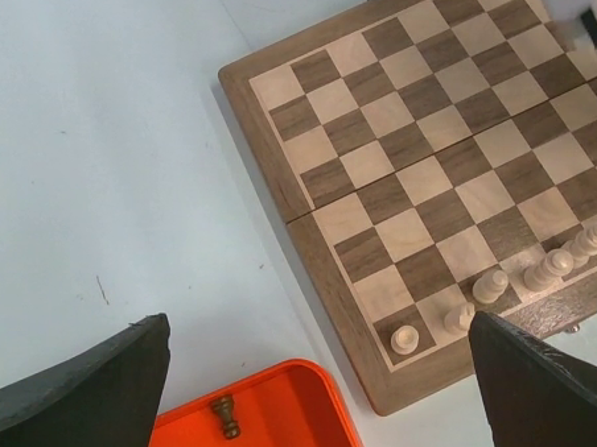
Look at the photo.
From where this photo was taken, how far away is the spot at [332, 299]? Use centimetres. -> The spot at [332, 299] sits about 33.7 centimetres away.
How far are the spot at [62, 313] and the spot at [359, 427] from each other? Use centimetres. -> approx 23.4 centimetres
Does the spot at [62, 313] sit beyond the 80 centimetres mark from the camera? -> nope
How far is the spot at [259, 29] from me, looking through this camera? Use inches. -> Roughly 17.7 inches from the viewpoint.
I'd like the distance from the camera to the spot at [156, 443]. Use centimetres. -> The camera is 34.2 centimetres from the spot at [156, 443].
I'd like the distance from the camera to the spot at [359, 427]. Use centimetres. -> Approximately 33.2 centimetres.
